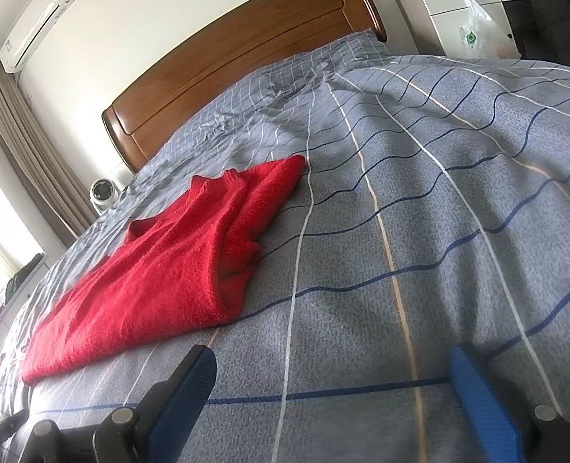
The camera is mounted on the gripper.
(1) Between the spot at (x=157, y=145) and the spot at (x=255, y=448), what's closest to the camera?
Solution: the spot at (x=255, y=448)
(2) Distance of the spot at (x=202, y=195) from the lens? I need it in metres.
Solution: ~0.298 metres
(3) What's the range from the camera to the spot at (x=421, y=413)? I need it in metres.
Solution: ~0.071 metres
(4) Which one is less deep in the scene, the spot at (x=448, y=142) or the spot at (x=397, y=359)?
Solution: the spot at (x=397, y=359)
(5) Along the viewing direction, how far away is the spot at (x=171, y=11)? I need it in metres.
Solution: ~1.464 metres
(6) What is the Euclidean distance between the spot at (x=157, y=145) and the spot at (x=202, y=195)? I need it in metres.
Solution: ~1.768 metres
